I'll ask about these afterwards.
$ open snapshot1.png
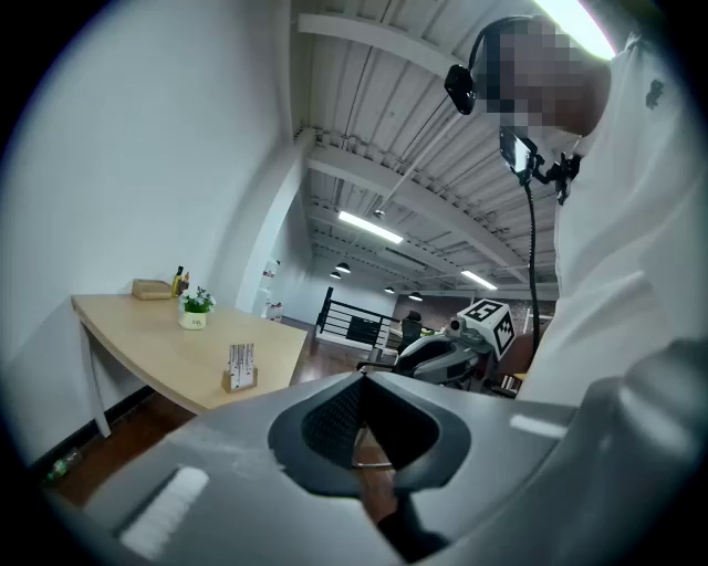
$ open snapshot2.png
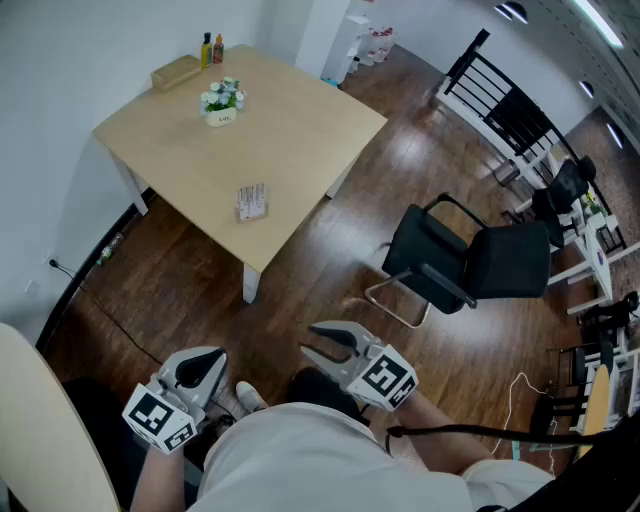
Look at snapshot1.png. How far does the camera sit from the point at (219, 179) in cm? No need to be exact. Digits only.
91
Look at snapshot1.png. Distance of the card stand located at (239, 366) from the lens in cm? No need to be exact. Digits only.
39
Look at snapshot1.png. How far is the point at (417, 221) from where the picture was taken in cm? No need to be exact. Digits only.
305
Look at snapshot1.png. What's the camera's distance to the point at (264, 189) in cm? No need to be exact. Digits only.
147
